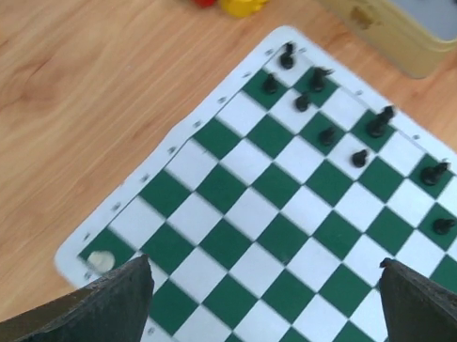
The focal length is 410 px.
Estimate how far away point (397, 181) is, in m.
0.403
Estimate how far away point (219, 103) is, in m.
0.405
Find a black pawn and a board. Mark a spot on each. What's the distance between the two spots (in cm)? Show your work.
Black pawn: pixel (433, 173), depth ≈ 39.8 cm
Board: pixel (266, 225), depth ≈ 38.1 cm
Gap in the image plane ≈ 17.1 cm
Depth gap = 39.8 - 38.1 = 1.7 cm
Total distance = sqrt(gap in the image plane^2 + depth gap^2) = sqrt(17.1^2 + 1.7^2) = 17.2 cm
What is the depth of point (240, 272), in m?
0.369
